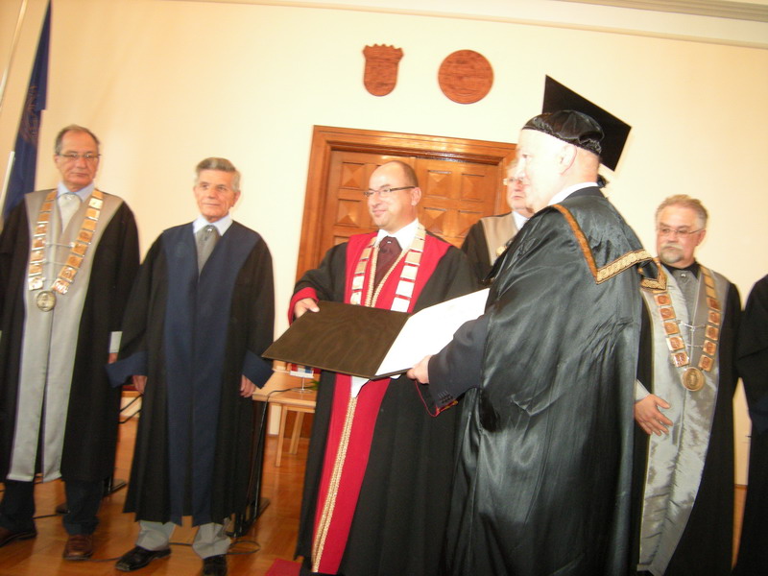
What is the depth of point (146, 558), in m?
2.452
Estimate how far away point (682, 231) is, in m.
2.359
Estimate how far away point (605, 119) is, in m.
1.546
